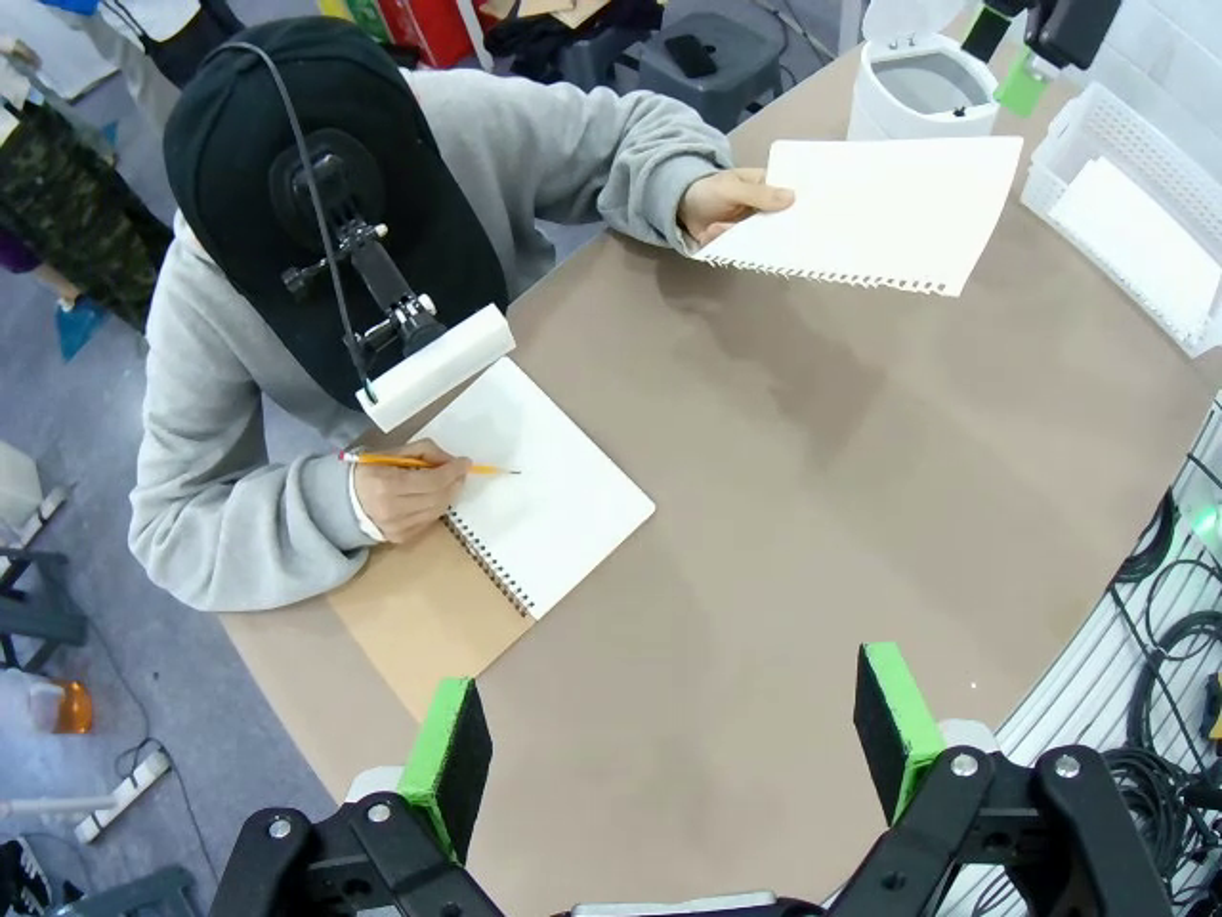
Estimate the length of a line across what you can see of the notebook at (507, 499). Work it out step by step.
Actual span ≈ 14.5 cm
Edge pixels: (463, 542), (581, 430)
Span in the image = √((581 − 463)² + (542 − 430)²) = 163 px
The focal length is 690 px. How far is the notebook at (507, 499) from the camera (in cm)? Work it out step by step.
Distance from the camera = focal length × actual span / span in the image = 690 × 14.5 / 163 = 61.4 cm
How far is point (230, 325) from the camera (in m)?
0.54
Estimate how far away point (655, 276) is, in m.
0.65
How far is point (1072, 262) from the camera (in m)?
0.60
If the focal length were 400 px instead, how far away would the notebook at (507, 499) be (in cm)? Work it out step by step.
Distance from the camera = focal length × actual span / span in the image = 400 × 14.5 / 163 = 35.6 cm
